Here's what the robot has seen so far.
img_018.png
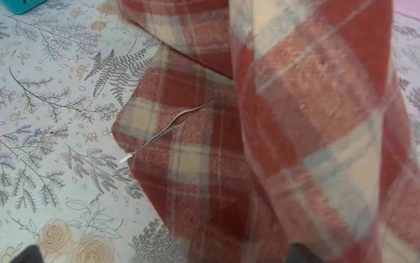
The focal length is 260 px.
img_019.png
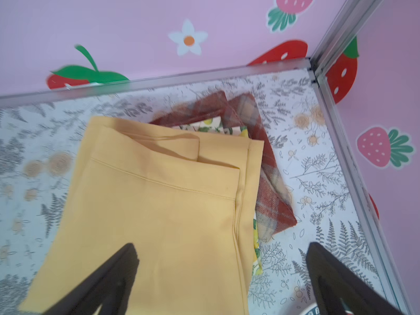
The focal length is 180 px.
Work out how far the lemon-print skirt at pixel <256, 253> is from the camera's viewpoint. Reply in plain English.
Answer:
I'd say 23.5 centimeters.
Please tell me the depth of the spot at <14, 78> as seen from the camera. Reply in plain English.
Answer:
Roughly 33.4 centimeters from the viewpoint.
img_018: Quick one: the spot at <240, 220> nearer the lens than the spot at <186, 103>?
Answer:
yes
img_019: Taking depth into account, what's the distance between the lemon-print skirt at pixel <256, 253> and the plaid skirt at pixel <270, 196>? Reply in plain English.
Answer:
My estimate is 7.5 centimeters.
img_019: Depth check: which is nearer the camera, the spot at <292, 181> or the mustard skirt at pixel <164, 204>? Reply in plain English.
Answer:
The nearer one is the mustard skirt at pixel <164, 204>.
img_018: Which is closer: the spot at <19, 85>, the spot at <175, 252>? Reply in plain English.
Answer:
It looks like the spot at <175, 252> is nearer.
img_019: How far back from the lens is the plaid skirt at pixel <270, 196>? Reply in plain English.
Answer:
Somewhere near 26.0 centimeters.
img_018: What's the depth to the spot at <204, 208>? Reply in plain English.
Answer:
The depth is 26.7 centimeters.
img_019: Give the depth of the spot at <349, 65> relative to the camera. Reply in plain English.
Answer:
That's 31.5 centimeters.
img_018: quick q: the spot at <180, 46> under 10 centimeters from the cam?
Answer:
no
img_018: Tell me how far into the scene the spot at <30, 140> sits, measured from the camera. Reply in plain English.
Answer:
Around 26.1 centimeters.
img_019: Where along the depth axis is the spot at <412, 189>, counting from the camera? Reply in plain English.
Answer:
It's about 23.8 centimeters away.
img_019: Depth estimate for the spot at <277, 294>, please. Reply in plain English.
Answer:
Close to 24.8 centimeters.
